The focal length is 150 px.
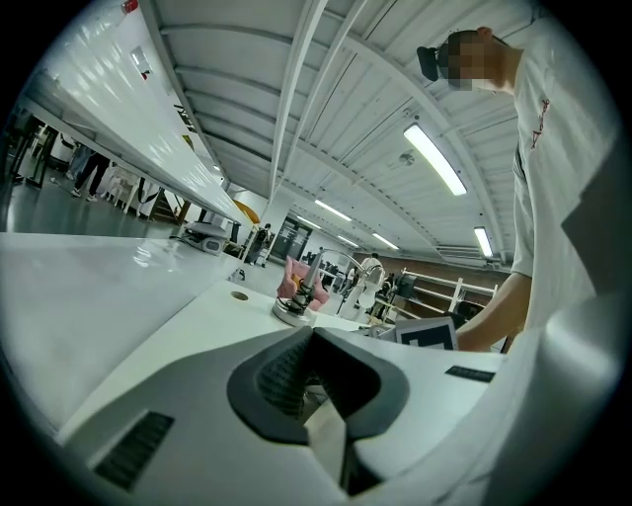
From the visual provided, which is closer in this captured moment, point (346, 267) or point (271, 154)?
point (271, 154)

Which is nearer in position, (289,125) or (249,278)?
(289,125)

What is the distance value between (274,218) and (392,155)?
3.294 metres

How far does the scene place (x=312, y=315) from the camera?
483 millimetres

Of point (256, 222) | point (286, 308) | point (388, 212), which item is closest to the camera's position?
point (286, 308)

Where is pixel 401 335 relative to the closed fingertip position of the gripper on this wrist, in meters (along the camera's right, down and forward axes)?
(0.083, 0.036, 0.023)

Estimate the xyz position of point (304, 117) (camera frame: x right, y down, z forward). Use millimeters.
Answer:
(-72, -922, 815)

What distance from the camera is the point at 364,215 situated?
4263 millimetres

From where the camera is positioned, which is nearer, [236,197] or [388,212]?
[236,197]

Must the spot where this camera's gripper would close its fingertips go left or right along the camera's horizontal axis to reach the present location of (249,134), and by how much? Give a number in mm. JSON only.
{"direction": "left", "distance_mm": 360}

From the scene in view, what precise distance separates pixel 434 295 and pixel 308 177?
191.88 inches

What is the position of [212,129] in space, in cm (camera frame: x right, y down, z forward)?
(-63.0, -74.9, 65.5)

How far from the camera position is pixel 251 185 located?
140.6 cm

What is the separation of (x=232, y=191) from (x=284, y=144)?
883 mm

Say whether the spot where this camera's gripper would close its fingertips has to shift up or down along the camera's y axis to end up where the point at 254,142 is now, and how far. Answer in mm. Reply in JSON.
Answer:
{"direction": "up", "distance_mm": 676}

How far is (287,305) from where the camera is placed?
453 millimetres

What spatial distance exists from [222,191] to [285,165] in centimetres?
148.2

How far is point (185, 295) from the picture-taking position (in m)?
0.445

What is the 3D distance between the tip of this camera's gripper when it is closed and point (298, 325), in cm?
35.3

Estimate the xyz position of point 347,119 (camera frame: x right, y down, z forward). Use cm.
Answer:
(43.6, -180.9, 161.5)

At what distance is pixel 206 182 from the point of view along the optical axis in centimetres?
23.3

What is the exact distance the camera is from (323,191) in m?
3.933

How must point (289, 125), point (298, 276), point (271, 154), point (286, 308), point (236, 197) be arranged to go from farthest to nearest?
1. point (298, 276)
2. point (236, 197)
3. point (289, 125)
4. point (271, 154)
5. point (286, 308)

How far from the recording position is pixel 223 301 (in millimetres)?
353

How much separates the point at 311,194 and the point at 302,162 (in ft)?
4.248

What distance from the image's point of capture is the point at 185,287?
49.9 cm

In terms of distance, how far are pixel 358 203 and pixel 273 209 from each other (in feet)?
7.842
